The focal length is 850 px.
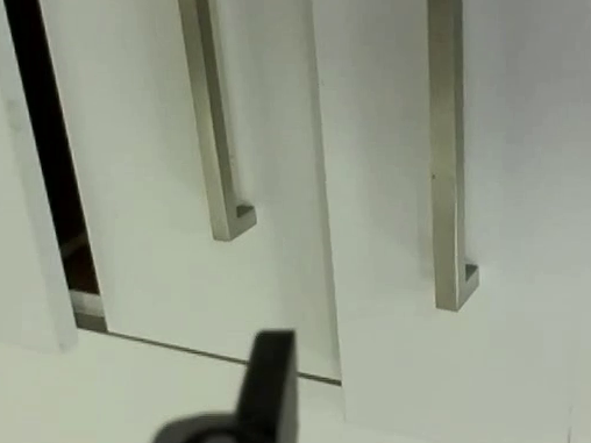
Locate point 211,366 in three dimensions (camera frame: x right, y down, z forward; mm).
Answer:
(-61, 107, 629)

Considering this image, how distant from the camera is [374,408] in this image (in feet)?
1.782

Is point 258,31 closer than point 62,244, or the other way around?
point 258,31

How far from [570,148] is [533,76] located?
3.9cm

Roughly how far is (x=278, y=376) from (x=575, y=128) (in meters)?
0.304

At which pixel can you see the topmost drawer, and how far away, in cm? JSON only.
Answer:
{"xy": [543, 137], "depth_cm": 41.0}

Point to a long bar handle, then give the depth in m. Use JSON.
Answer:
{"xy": [444, 78], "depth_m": 0.396}

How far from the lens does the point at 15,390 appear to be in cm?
78.8

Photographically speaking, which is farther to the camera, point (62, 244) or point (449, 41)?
point (62, 244)

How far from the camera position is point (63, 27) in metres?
0.590

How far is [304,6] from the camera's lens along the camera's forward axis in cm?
47.5

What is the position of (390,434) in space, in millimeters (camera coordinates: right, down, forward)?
(63, 142, 557)

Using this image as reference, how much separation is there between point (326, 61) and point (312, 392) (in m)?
0.241

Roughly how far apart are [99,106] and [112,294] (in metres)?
0.148

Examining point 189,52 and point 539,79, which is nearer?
point 539,79

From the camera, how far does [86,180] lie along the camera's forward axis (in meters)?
0.626

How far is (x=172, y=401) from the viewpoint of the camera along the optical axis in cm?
67.2

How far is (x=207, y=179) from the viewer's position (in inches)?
20.75

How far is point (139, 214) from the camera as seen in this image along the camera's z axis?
0.607 meters
